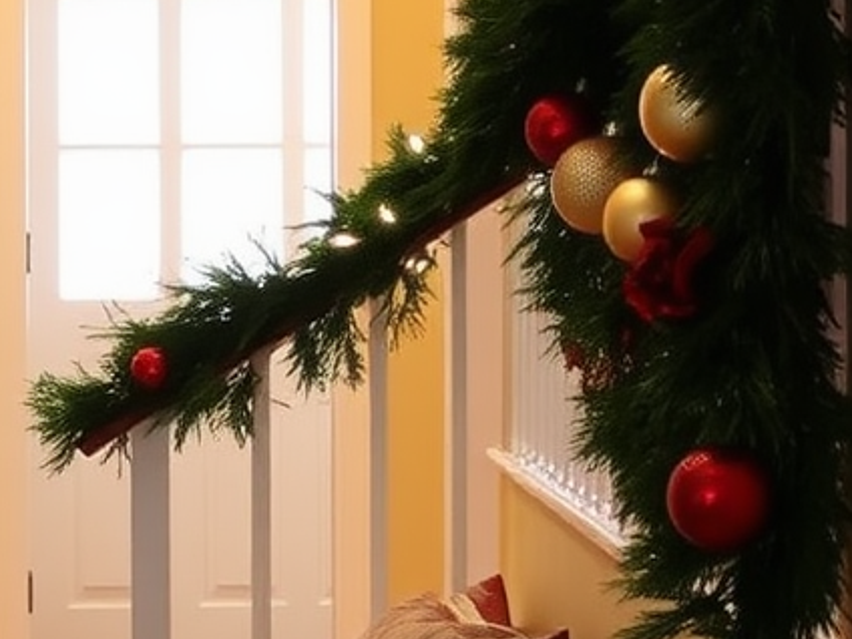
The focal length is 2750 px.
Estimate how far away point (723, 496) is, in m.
2.05
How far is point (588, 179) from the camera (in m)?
2.36
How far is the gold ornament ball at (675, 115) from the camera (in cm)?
207.8
